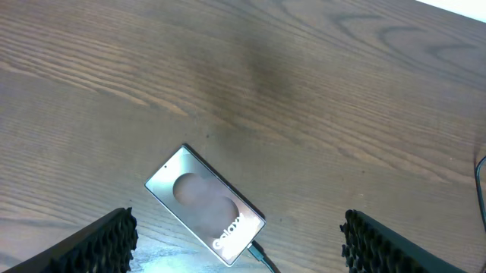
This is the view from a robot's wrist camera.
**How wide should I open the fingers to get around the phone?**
8.2 cm

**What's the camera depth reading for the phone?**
34.7 cm

